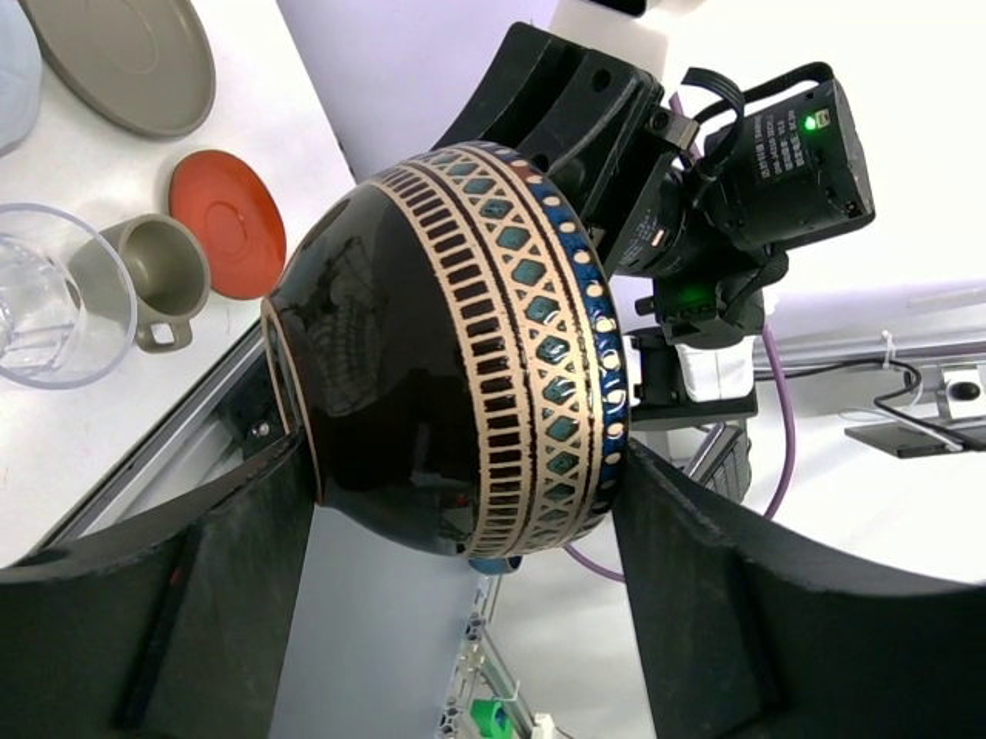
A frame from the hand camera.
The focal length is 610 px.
Left or right: where is the grey plate at [134, 57] relative to the jaws? left
If the gripper moves 20 cm in the direction it points, is it still short of the grey plate at [134, 57], or not? yes
